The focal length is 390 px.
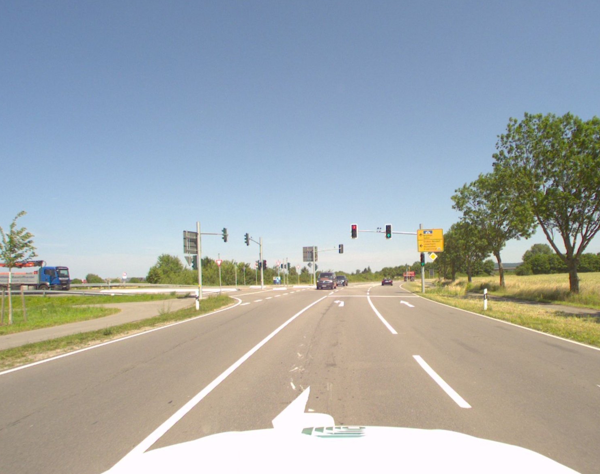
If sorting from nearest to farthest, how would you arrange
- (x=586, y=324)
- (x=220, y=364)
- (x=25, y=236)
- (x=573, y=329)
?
(x=220, y=364) → (x=573, y=329) → (x=586, y=324) → (x=25, y=236)

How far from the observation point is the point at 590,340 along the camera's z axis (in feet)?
28.6

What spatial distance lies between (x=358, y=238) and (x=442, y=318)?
882 inches

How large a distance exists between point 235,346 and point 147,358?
73.1 inches

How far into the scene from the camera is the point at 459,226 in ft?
140

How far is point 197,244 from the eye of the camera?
32.3 metres

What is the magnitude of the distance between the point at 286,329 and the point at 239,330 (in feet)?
4.49

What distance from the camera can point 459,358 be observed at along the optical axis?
269 inches

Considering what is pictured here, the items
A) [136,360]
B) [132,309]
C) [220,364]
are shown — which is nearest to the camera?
[220,364]

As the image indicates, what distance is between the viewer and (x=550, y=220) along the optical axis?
81.1ft

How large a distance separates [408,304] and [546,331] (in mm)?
10427

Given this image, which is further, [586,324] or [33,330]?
[33,330]

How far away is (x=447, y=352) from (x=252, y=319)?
27.4ft

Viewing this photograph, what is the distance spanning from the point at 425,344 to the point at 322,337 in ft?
8.11

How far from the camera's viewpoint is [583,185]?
81.4 ft

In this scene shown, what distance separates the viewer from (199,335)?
35.2ft

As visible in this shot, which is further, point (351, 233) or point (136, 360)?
point (351, 233)

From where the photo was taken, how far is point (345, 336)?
972 cm

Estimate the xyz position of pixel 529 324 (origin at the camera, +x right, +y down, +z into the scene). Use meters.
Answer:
(7.10, 2.66, 11.42)

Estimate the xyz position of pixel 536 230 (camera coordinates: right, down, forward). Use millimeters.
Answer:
(21870, -593, 34948)

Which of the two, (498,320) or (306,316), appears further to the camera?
(306,316)

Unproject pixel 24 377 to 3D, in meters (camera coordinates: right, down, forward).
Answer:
(-4.43, 2.26, 6.51)

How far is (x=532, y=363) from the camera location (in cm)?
633
